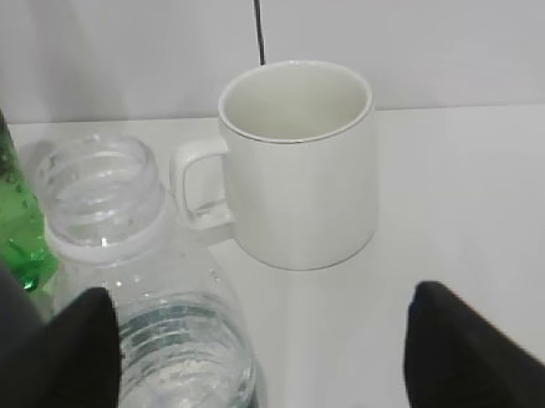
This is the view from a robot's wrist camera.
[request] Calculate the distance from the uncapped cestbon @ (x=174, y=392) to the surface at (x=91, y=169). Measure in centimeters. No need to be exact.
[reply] 7
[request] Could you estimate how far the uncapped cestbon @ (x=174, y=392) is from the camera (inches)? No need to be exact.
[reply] 7
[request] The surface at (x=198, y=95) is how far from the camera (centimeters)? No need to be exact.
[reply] 45
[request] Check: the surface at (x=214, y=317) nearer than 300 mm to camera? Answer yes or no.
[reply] yes
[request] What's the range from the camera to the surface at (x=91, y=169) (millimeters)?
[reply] 143
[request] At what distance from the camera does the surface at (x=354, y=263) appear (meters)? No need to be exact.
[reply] 0.33
